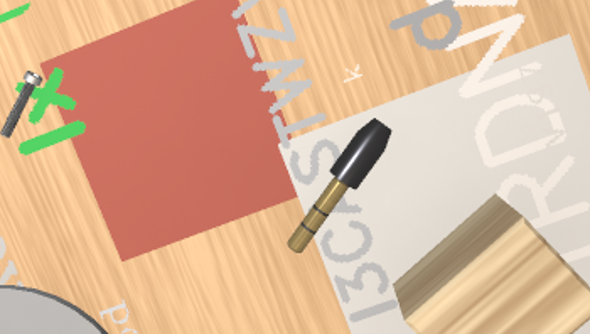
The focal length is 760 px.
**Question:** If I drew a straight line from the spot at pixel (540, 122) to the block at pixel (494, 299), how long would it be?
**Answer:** 6.8cm.

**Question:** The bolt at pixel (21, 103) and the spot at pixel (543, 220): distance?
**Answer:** 18.7cm.

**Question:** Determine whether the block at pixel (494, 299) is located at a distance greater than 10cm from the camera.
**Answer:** Yep.

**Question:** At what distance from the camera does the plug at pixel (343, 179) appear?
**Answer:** 25.6cm.

